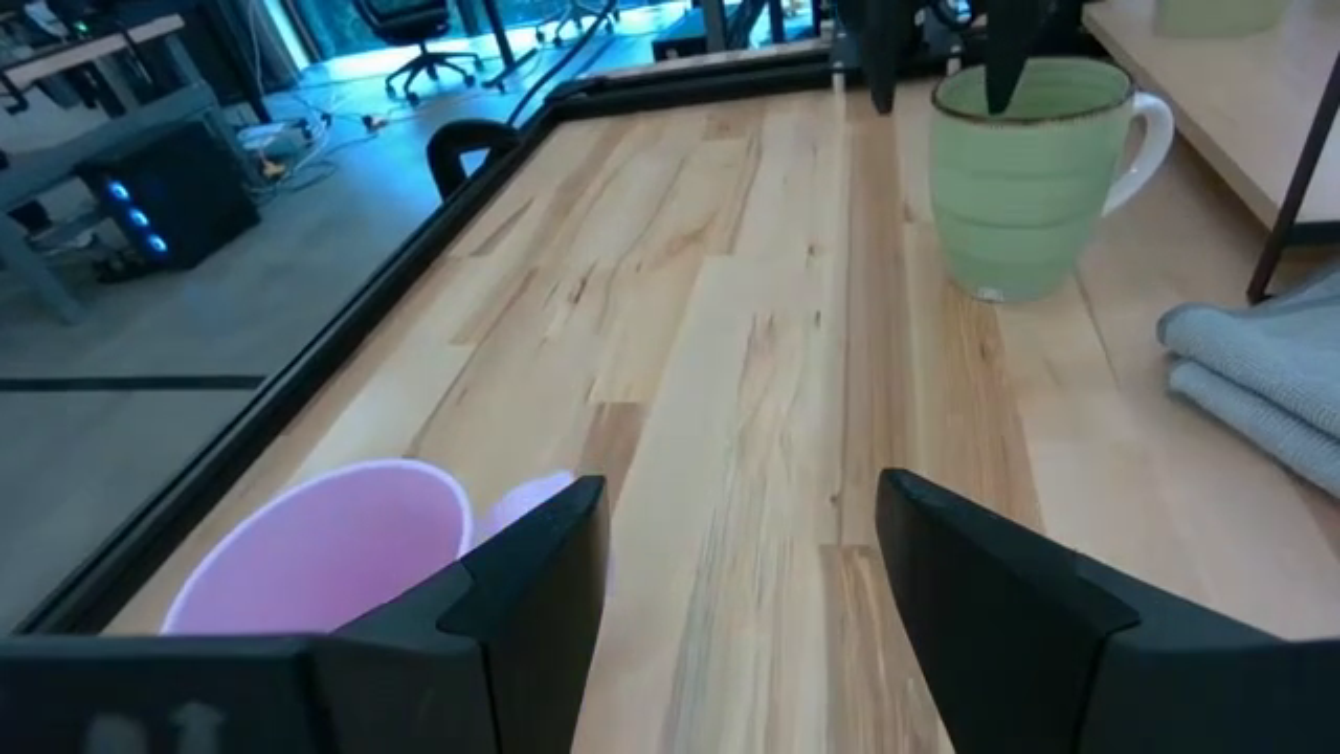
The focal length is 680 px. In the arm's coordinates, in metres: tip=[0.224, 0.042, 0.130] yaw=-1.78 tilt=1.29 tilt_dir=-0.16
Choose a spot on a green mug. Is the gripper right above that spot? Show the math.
Green mug: pixel (1026, 164)
Going straight down, the gripper lands: below the image
Gap right in the image ≈ 0.143 m
Gap up in the image ≈ 0.227 m
Image right, in the arm's axes = (cos(yaw), sin(yaw)) = (cos(-1.78), sin(-1.78)) = (-0.208, -0.978)
Image up, in the arm's axes = (-sin(yaw), cos(yaw)) = (0.978, -0.208)
Move = gap right × image right + gap up × image up = 0.143 × (-0.208, -0.978) + 0.227 × (0.978, -0.208) = (0.192, -0.187) m
Target = tip + move = (0.224, 0.042) + (0.192, -0.187) = (0.416, -0.145) m
Distance to move = √(0.192² + (-0.187)²) = 0.268 m
Lined up (within 0.02 m)? 0.268 ≥ 0.02, so no
